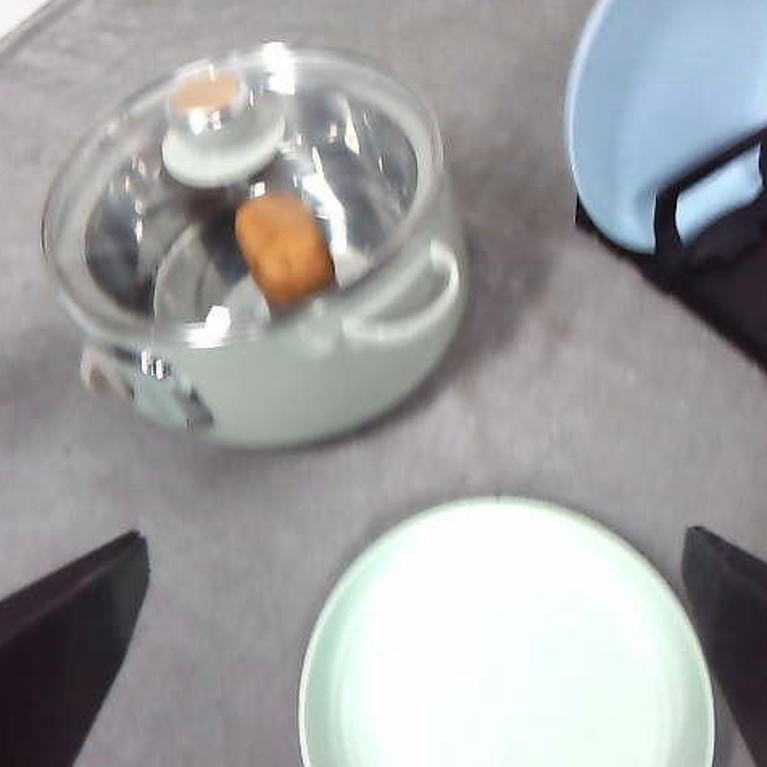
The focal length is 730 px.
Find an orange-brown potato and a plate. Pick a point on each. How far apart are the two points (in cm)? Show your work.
Orange-brown potato: at (281, 239), depth ≈ 45.2 cm
Plate: at (679, 74), depth ≈ 46.7 cm
Offset across the image ≈ 27.3 cm
Depth offset = 46.7 - 45.2 = 1.5 cm
Straight-line distance = sqrt(offset across the image^2 + depth offset^2) = sqrt(27.3^2 + 1.5^2) = 27.3 cm
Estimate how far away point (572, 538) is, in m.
0.400
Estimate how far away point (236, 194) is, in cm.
50.8
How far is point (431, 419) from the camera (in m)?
0.476
